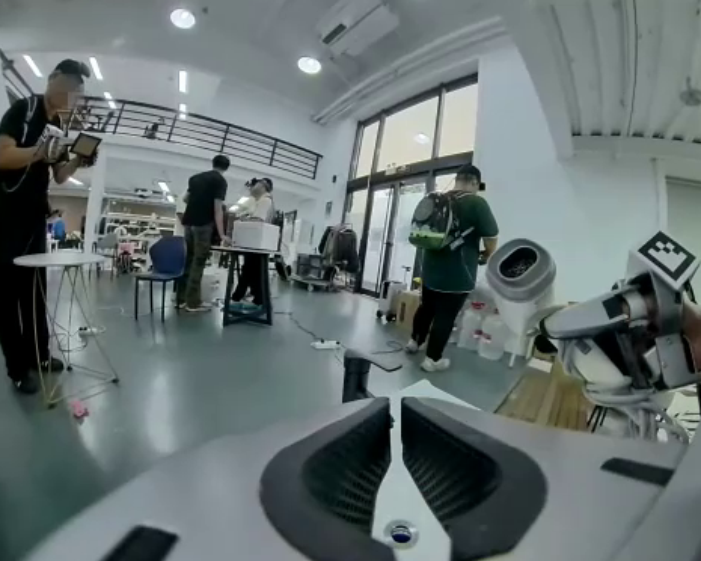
(1) From where the camera stands, is the dryer @ (519, 276) or the spot at (305, 311) closer?
Solution: dryer @ (519, 276)
(2) how far is the dryer @ (519, 276) from the spot at (305, 311) in real life
Give it in metres.
Solution: 2.98
(3) Along the viewing direction, how far away is the spot at (561, 276)? Give it in metres.
Solution: 1.83
(4) depth from camera for the spot at (195, 171)
Give it in metres.
Solution: 4.44
(5) how far is it the spot at (457, 367) to the spot at (228, 130)
Give it in metres.
Solution: 6.58
